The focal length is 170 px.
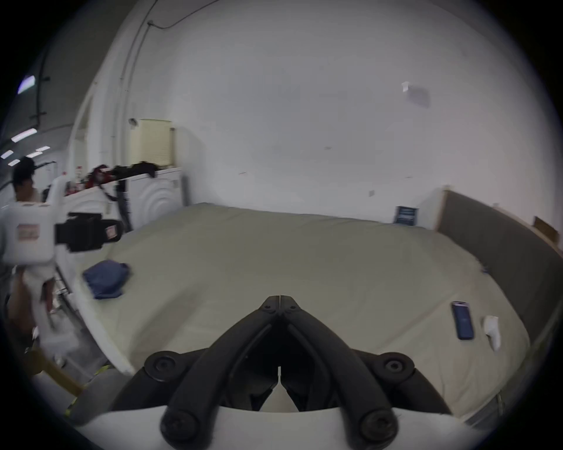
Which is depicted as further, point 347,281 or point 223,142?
point 223,142

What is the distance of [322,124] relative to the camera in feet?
3.215

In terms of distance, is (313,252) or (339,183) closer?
(313,252)

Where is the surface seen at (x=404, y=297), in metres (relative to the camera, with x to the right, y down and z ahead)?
(0.380, 0.223, 0.395)

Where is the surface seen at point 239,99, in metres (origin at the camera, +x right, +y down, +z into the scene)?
(-0.332, -1.003, 1.051)

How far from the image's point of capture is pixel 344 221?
1.012m

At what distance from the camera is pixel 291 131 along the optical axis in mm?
1053

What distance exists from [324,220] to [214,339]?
0.894 meters

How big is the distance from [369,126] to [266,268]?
1090 millimetres

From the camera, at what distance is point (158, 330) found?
0.279 metres

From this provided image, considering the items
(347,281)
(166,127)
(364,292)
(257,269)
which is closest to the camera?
(364,292)

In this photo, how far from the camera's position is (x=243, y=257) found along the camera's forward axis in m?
0.620

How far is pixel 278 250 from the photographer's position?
2.225 ft

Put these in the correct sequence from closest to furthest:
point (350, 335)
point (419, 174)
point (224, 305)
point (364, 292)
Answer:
point (350, 335) → point (224, 305) → point (364, 292) → point (419, 174)

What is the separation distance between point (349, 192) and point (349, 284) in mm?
786

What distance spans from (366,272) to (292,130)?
1009 mm

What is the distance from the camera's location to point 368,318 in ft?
1.153

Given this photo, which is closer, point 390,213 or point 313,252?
point 313,252

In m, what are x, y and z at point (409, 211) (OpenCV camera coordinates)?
(0.948, -0.100, 1.000)

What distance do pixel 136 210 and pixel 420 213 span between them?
6.861ft

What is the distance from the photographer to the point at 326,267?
0.564 metres

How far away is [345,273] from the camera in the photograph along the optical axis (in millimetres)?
532

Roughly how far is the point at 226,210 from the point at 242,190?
0.233 m
